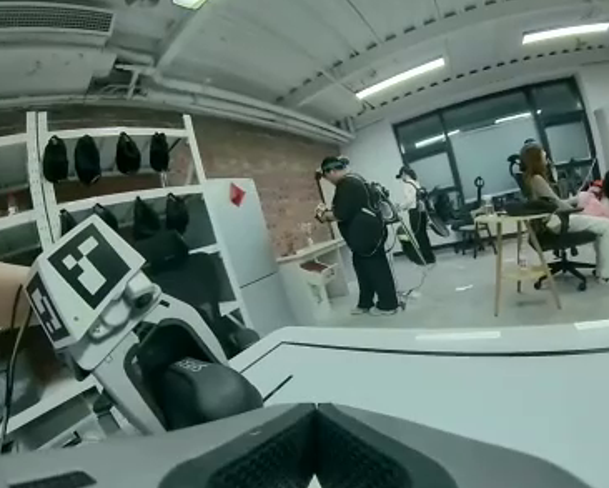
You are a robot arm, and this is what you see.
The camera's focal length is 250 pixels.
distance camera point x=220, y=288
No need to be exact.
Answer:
Roughly 6 feet.
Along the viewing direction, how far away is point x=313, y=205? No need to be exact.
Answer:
Roughly 13 feet.
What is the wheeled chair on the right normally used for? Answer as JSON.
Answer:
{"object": "office chair", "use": "sitting at a desk"}
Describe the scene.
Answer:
A wide-angle view shows a workspace with a brick wall, shelves and a white tabletop in front. Two people in dark clothing with gear on their backs stand in the middle of the room, and others are seated on the right. A gripper device with black-and-white markers is on the left.
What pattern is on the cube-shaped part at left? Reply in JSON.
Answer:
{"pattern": "black-and-white square marker"}
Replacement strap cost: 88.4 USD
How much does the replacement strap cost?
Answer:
The replacement strap costs 88.4 USD.
